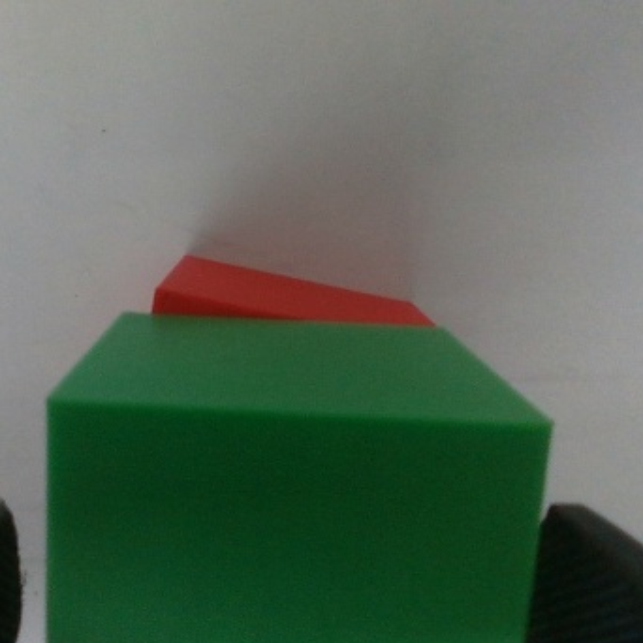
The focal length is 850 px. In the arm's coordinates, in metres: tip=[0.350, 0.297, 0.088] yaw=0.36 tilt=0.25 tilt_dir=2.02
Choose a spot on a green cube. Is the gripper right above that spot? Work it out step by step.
Green cube: pixel (297, 461)
Going straight down, the gripper lands at: (265, 572)
Offset right in the picture ≈ 0.003 m
Offset up in the picture ≈ 0.022 m
Picture right, in the arm's axes = (cos(yaw), sin(yaw)) = (cos(0.36), sin(0.36)) = (0.936, 0.352)
Picture up, in the arm's axes = (-sin(yaw), cos(yaw)) = (-0.352, 0.936)
Move = offset right × picture right + offset up × picture up = 0.003 × (0.936, 0.352) + 0.022 × (-0.352, 0.936) = (-0.005, 0.022) m
Target = tip + move = (0.350, 0.297) + (-0.005, 0.022) = (0.345, 0.319) m
Length of the move = √((-0.005)² + 0.022²) = 0.023 m
Lined up (within 0.02 m)? 0.023 ≥ 0.02, so no
